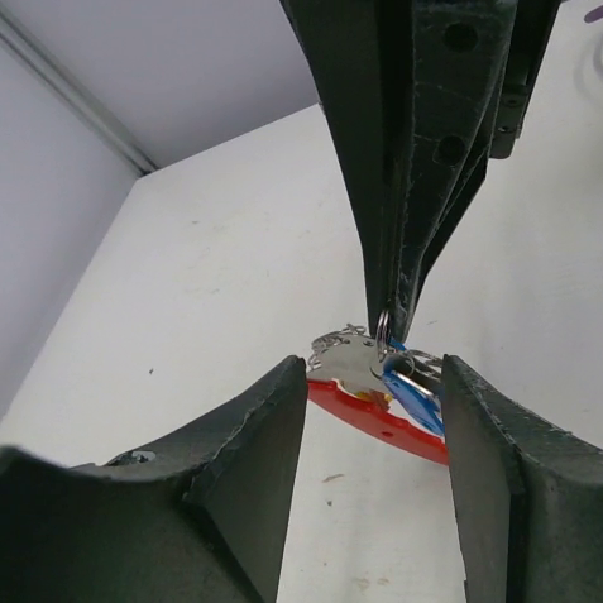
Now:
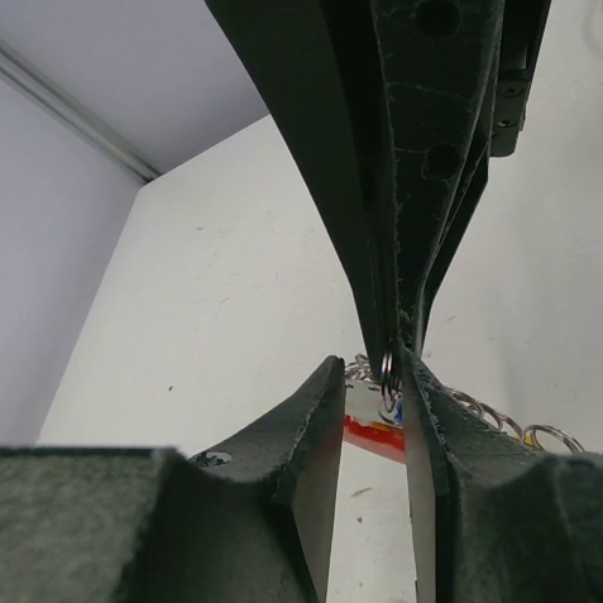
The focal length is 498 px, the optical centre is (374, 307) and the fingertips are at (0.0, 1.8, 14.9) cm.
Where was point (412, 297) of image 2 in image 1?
[412, 263]
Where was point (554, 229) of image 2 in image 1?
[536, 248]
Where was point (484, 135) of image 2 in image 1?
[486, 138]
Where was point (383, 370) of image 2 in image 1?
[379, 325]
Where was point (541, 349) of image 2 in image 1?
[514, 355]
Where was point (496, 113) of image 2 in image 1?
[497, 119]
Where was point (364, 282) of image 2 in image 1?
[373, 246]
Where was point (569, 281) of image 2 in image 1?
[545, 295]
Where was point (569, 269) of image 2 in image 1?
[546, 285]
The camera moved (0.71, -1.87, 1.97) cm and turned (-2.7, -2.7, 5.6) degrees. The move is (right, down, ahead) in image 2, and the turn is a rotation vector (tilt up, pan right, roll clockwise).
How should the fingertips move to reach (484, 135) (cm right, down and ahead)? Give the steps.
Match in image 1: (486, 138)
Lens distortion: small
Corrected for the turn = (486, 138) rotated by (2.7, 2.7, -5.6) degrees = (494, 98)
Disparity in y = 98 - 135 = -37 px
Pixels from centre = 98 - 307 = -209 px
Depth = (focal length × move down - pixels from centre × move ahead) / disparity = (498 × (-1.87) - (-209) × 1.97) / (-37) = (-931.26 - (-411.73)) / (-37) = -519.53 / (-37) = 14.0 cm
Right of the camera = (x - centre x) × depth / focal length = (484 - 374) × 14.0 / 498 = 3.1 cm
Down from the camera = (y - centre y) × depth / focal length = (135 - 307) × 14.0 / 498 = -4.8 cm
Offset = (right, down, depth) - fingertips = (3.1, -4.8, 14.0) - (0.0, 1.8, 14.9) = (3.1, -6.6, -0.9) cm
Is that point where the fingertips would close? no
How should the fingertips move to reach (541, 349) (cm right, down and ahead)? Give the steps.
Match in image 1: (514, 355)
Lens distortion: small
Corrected for the turn = (514, 355) rotated by (2.7, 2.7, -5.6) degrees = (542, 317)
Disparity in y = 317 - 349 = -32 px
Pixels from centre = 317 - 307 = 10 px
Depth = (focal length × move down - pixels from centre × move ahead) / disparity = (498 × (-1.87) - 10 × 1.97) / (-32) = (-931.26 - 19.7) / (-32) = -950.96 / (-32) = 29.7 cm
Right of the camera = (x - centre x) × depth / focal length = (541 - 374) × 29.7 / 498 = 10.0 cm
Down from the camera = (y - centre y) × depth / focal length = (349 - 307) × 29.7 / 498 = 2.5 cm
Offset = (right, down, depth) - fingertips = (10.0, 2.5, 29.7) - (0.0, 1.8, 14.9) = (10.0, 0.7, 14.8) cm
Is that point where the fingertips would close? no
